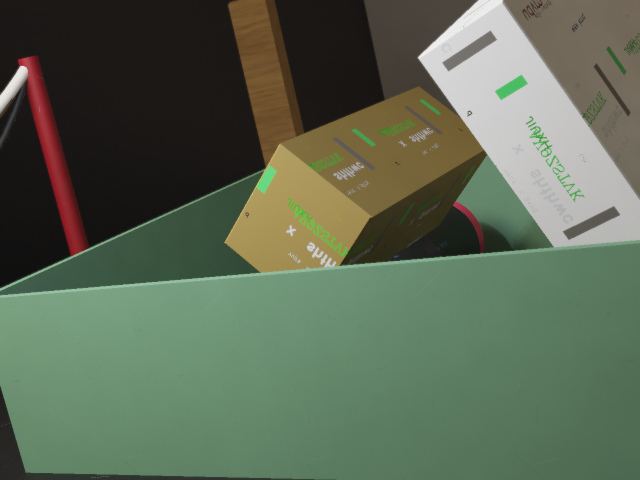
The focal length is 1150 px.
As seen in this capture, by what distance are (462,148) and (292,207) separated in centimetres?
15.9

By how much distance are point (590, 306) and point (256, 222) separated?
208 millimetres

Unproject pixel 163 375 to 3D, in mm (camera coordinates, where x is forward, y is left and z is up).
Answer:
(671, 92, -79)

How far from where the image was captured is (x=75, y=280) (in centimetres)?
80.1

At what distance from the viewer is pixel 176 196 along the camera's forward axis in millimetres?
4525

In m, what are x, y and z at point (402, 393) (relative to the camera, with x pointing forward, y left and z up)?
(0.596, -0.043, -0.080)

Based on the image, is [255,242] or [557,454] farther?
[255,242]

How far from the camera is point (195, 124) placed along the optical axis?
457.2 centimetres

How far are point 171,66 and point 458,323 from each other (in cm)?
404.7

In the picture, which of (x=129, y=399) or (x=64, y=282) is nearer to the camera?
(x=129, y=399)

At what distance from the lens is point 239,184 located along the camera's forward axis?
3.230 feet

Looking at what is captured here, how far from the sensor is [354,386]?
0.609m

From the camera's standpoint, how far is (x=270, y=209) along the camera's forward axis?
0.650m

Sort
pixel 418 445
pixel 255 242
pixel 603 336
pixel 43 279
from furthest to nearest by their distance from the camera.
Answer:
pixel 43 279, pixel 255 242, pixel 418 445, pixel 603 336

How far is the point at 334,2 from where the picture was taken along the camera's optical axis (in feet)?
16.421

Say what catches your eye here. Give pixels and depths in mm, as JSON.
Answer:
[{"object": "box", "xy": [358, 187], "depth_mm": 640}]

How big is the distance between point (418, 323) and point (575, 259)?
0.091 m

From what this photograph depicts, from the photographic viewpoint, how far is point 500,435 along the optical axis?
22.66 inches
